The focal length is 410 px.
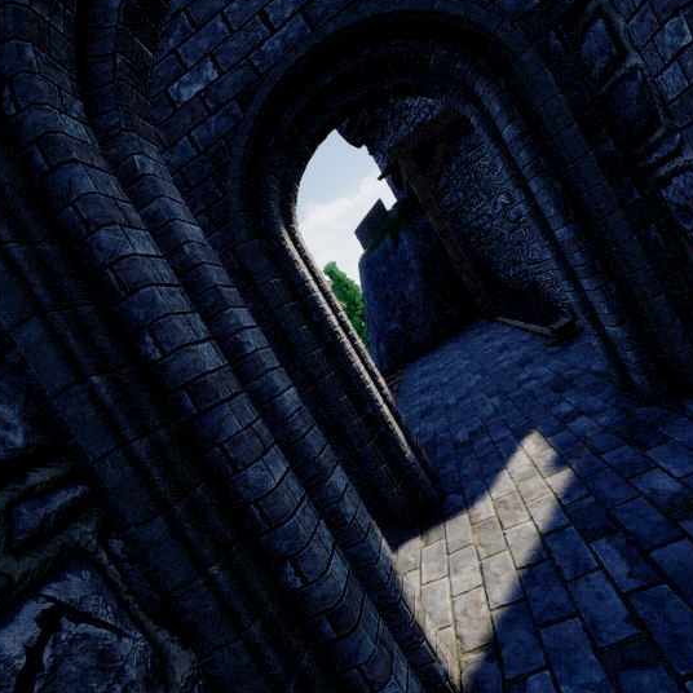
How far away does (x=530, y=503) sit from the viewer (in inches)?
100

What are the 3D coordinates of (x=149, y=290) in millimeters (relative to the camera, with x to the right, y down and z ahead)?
(-587, -165, 1261)

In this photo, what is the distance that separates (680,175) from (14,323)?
130 inches

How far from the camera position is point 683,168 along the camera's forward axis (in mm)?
2410

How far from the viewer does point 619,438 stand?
8.78 feet

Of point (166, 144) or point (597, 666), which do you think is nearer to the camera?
point (597, 666)

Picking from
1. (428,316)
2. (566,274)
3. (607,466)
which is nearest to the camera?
(607,466)

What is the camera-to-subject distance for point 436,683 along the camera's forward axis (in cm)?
161

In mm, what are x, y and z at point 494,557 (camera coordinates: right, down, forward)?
(837, 1194, 2259)

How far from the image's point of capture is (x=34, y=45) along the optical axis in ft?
4.14

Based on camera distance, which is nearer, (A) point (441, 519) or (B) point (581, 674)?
(B) point (581, 674)

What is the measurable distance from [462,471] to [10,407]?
3.12 metres

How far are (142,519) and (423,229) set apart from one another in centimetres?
1217

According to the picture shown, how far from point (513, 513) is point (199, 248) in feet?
7.71

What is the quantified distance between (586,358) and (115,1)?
4669mm

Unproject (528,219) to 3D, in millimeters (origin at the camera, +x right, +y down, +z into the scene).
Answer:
(1452, -1007, 3301)

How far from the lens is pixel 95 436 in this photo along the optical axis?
1.08 metres

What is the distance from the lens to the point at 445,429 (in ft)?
15.6

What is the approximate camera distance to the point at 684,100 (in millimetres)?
1339

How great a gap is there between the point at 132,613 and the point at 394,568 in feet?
3.21

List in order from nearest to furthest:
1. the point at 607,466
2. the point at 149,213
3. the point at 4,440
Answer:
1. the point at 4,440
2. the point at 149,213
3. the point at 607,466

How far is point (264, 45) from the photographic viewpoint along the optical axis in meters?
3.12

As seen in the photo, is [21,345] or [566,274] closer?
[21,345]
